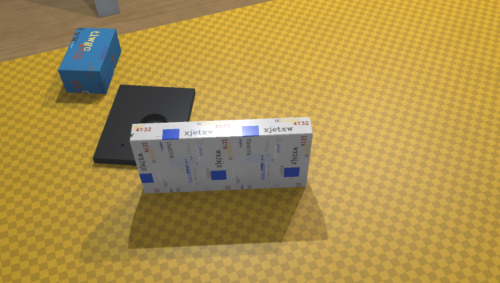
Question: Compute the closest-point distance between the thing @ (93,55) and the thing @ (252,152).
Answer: Around 0.188m.

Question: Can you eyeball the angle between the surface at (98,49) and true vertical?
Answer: Around 90°.

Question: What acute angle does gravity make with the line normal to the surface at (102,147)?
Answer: Around 0°.

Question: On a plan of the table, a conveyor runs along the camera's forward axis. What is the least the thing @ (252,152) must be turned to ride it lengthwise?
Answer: Around 88°.

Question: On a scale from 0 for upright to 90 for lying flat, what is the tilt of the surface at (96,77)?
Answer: Around 0°.

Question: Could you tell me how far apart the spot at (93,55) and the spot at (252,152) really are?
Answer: Around 0.341m.

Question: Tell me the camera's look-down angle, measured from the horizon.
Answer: Around 49°.

